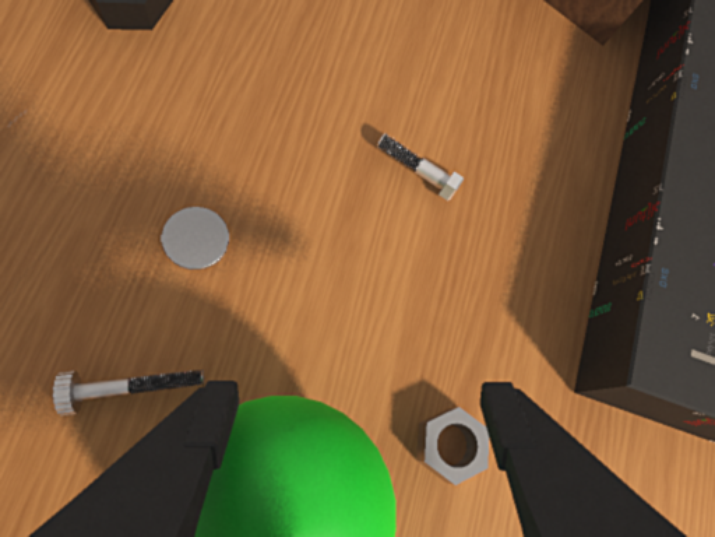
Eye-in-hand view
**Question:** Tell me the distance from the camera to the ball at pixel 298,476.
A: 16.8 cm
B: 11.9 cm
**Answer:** B

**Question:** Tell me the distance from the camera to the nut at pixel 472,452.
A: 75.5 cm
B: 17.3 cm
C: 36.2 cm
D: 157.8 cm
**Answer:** B

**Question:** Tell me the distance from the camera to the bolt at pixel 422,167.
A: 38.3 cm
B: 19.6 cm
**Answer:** B

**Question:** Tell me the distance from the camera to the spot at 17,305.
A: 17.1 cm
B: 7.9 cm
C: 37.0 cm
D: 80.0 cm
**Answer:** A

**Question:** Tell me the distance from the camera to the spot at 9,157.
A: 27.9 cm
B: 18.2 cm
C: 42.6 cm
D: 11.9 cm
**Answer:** B

